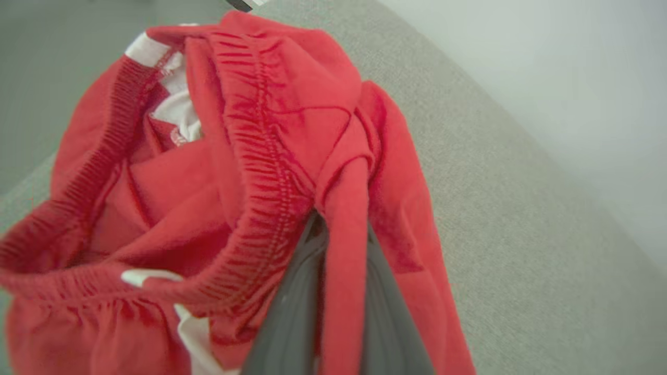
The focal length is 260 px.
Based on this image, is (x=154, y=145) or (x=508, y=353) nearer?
(x=154, y=145)

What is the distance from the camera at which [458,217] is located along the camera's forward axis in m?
0.182

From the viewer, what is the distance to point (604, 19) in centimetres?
25.4

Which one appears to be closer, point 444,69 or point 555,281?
point 555,281

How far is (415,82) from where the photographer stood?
21.3 centimetres

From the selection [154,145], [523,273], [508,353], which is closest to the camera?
[154,145]

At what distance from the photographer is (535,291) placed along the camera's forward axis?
0.609 ft

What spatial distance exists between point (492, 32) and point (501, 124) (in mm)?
181

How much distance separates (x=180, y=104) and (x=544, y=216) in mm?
289

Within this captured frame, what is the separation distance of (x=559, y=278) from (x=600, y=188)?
149 mm

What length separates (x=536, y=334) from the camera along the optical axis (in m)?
0.176

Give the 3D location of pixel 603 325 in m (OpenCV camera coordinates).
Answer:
(0.233, 0.110, 0.202)

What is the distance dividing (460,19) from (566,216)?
28.4 cm

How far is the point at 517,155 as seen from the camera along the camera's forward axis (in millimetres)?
227

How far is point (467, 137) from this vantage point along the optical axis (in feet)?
0.693

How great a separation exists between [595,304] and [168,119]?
1.173 ft

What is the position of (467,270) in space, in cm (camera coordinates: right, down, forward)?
(9.2, 5.0, 17.2)

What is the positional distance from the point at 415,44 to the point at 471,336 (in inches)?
9.72

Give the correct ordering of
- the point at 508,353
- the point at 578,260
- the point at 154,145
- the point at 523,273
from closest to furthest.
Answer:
the point at 154,145 → the point at 508,353 → the point at 523,273 → the point at 578,260

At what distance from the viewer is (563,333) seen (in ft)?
0.606

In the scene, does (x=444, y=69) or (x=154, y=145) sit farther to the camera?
(x=444, y=69)

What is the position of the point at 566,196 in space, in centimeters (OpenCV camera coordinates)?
(22.4, -0.2, 23.5)

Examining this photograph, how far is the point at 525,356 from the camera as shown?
16.9 centimetres
